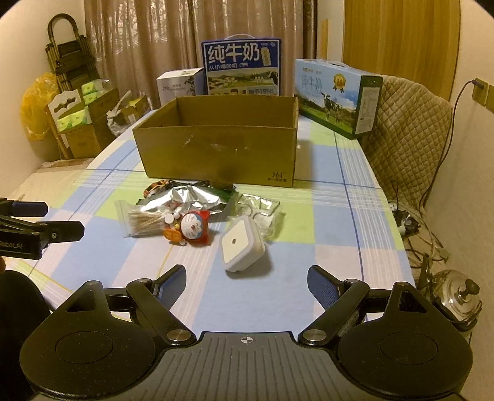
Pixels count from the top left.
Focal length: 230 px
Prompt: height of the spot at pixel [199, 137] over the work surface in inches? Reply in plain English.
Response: Relative to the work surface, the height of the spot at pixel [199, 137] is 4.1 inches.

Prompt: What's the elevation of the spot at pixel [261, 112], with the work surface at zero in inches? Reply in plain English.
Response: Measured up from the work surface, the spot at pixel [261, 112] is at 3.2 inches.

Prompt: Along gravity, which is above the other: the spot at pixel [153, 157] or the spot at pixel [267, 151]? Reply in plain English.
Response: Of the spot at pixel [153, 157] and the spot at pixel [267, 151], the spot at pixel [267, 151] is higher.

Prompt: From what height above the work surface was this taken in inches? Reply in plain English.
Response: The camera is 11.1 inches above the work surface.

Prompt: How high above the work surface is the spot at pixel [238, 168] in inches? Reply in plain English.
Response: The spot at pixel [238, 168] is 1.4 inches above the work surface.

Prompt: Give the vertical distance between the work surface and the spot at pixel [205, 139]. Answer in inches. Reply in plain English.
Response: Relative to the work surface, the height of the spot at pixel [205, 139] is 3.9 inches.

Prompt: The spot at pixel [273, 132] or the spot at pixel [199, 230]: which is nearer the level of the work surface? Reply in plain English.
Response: The one that's lower is the spot at pixel [199, 230].

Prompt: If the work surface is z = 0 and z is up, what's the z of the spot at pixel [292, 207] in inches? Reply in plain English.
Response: Relative to the work surface, the height of the spot at pixel [292, 207] is 0.0 inches.

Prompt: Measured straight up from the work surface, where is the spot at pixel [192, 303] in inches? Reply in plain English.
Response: Measured up from the work surface, the spot at pixel [192, 303] is at 0.0 inches.

